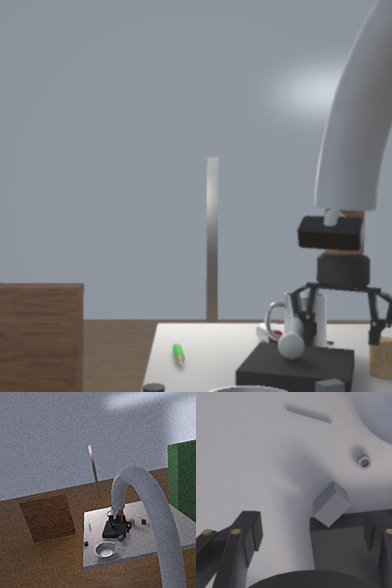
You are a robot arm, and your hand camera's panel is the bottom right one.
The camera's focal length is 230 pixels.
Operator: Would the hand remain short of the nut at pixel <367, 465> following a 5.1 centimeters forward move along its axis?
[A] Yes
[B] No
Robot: [A]
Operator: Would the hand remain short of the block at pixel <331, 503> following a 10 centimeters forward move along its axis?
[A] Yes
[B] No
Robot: [B]
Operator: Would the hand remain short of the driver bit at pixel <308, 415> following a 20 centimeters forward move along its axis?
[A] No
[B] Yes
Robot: [A]
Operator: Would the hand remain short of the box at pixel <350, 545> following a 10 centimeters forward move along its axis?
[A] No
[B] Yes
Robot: [A]
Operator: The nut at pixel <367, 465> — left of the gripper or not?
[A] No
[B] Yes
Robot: [A]
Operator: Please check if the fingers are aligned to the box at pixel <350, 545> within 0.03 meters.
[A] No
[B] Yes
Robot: [A]
